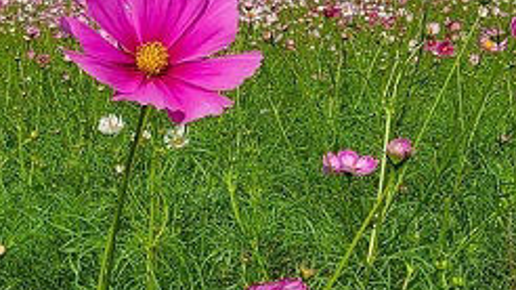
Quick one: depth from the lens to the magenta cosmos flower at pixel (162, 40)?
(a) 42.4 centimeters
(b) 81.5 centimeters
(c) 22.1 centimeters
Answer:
a
